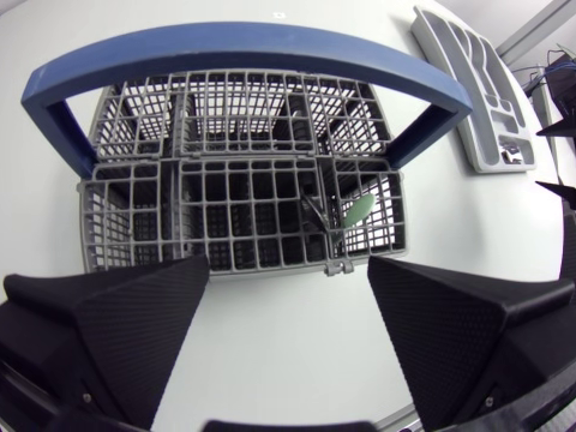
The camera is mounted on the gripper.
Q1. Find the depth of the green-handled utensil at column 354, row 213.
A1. The depth is 15.9 cm.

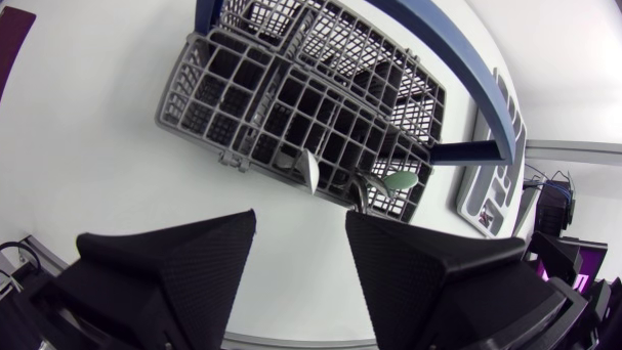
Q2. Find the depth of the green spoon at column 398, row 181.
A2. The depth is 16.3 cm.

